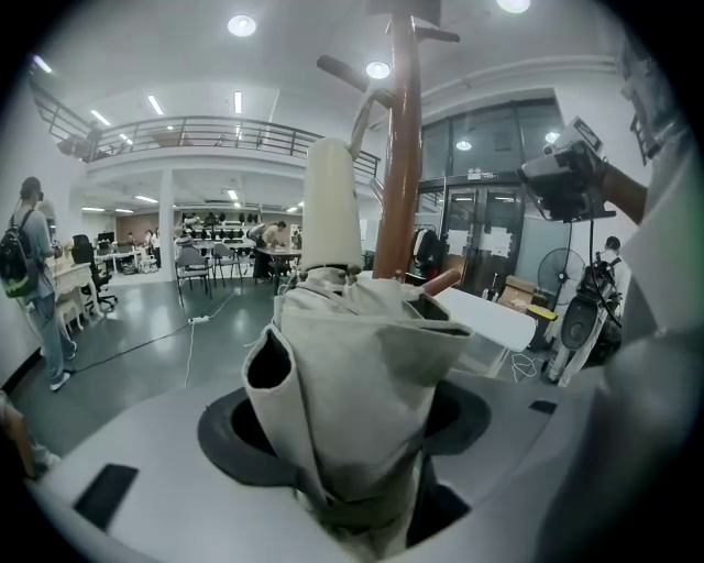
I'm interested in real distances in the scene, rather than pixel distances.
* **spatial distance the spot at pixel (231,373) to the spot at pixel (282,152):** 4.52 metres
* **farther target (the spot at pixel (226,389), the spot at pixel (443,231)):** the spot at pixel (443,231)
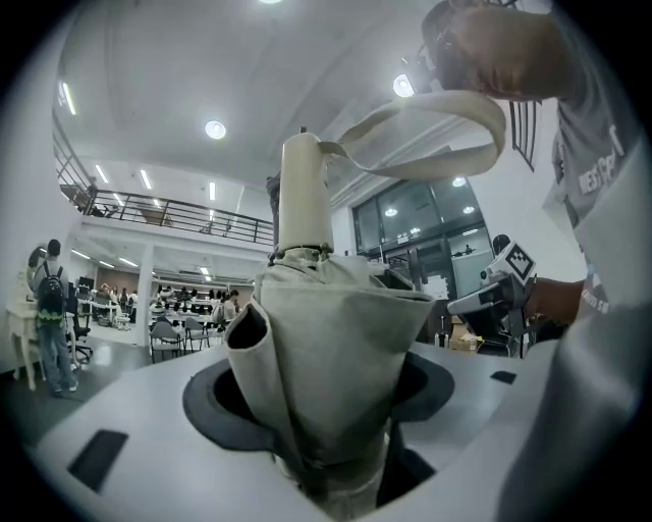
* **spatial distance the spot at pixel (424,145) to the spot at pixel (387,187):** 1.60 metres
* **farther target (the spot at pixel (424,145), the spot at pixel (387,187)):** the spot at pixel (387,187)
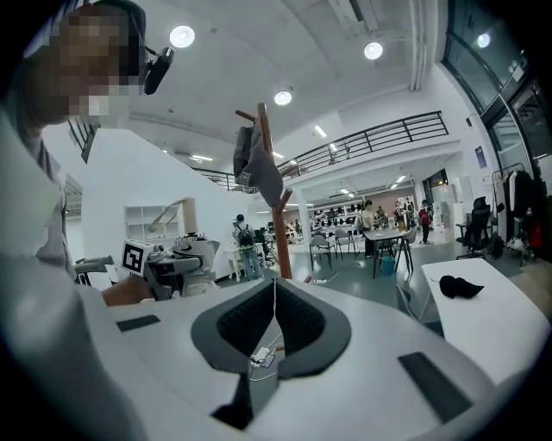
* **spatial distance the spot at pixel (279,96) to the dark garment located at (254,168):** 4.30 metres
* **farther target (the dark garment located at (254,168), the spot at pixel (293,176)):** the spot at pixel (293,176)
